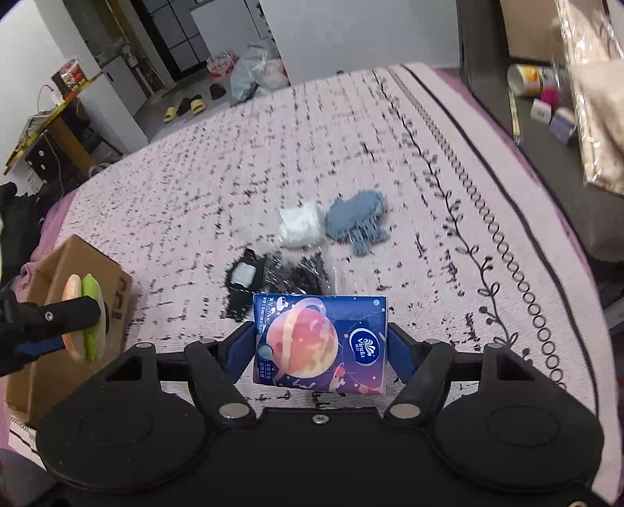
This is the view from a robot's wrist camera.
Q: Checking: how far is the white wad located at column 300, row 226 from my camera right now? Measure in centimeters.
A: It's about 25.8 centimeters away.
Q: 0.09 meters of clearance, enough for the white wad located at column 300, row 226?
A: yes
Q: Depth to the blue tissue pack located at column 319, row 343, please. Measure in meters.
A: It's roughly 0.121 meters from the lens.
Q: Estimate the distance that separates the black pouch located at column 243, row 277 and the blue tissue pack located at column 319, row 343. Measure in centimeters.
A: It's about 15.1 centimeters.
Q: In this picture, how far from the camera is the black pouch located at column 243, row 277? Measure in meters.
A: 0.254 meters from the camera.
